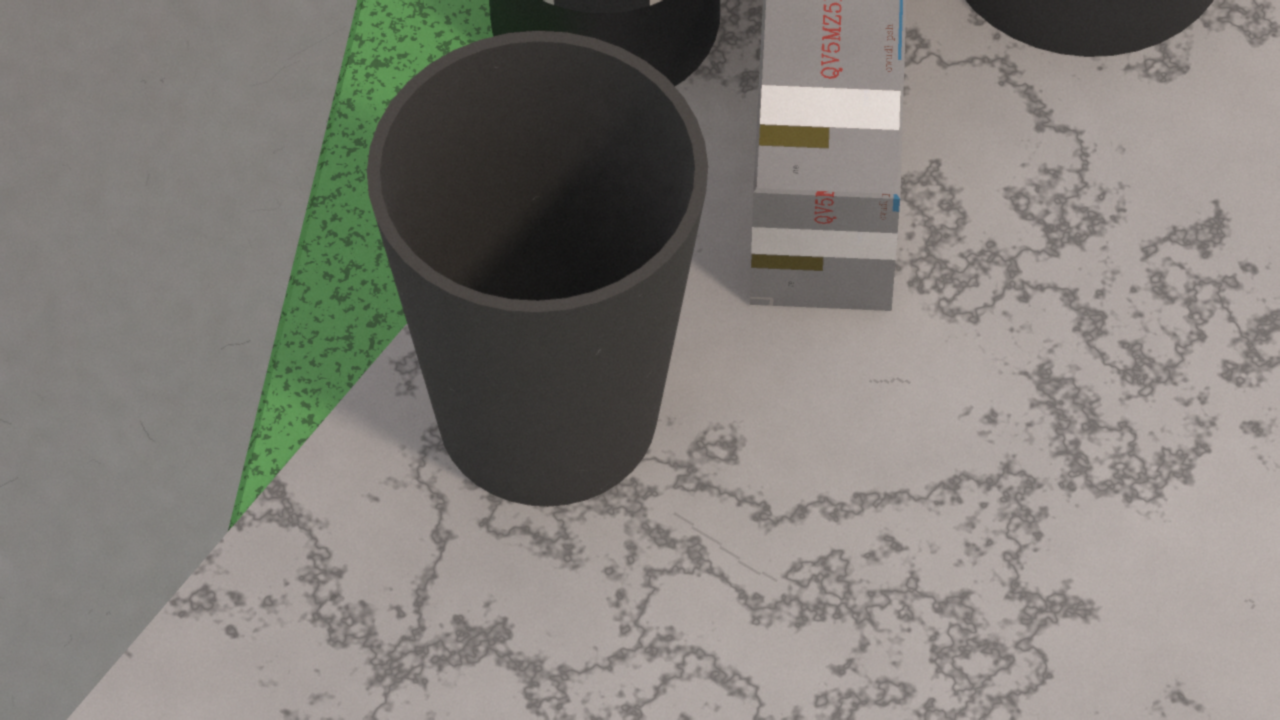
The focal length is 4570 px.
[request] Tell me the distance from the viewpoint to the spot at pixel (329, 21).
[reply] 1.985 m
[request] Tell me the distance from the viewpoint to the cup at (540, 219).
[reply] 1.102 m
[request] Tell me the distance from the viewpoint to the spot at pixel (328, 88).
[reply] 1.966 m
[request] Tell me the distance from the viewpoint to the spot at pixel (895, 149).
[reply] 1.102 m
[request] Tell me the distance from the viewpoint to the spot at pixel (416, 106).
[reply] 1.050 m
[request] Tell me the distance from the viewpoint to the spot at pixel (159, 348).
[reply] 1.896 m
